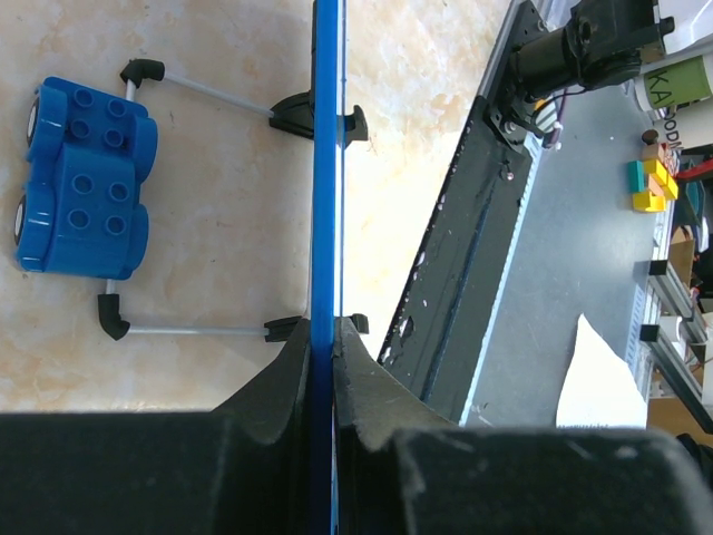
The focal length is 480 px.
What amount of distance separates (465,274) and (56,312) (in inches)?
14.04

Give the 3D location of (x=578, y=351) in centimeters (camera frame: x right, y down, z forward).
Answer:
(28.7, 10.9, 64.1)

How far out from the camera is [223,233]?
300mm

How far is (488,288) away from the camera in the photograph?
50.3 centimetres

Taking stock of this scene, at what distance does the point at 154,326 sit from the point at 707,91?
907 millimetres

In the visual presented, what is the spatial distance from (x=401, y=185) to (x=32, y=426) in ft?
1.330

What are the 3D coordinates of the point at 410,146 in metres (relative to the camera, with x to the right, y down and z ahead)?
(0.048, -0.109, 0.436)

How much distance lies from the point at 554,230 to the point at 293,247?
403 mm

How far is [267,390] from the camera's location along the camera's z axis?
8.9 centimetres

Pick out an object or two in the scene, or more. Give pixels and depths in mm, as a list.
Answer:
- blue toy block [84,188]: 212 mm

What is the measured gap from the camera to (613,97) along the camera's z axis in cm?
79.1

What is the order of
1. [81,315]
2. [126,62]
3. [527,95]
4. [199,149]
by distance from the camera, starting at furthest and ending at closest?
[527,95]
[199,149]
[126,62]
[81,315]

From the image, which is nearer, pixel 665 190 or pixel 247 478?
pixel 247 478

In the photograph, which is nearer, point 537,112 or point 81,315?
point 81,315

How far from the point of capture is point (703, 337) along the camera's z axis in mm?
969

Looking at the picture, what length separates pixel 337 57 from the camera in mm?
129

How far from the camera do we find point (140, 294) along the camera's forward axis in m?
0.262

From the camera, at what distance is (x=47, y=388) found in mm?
228
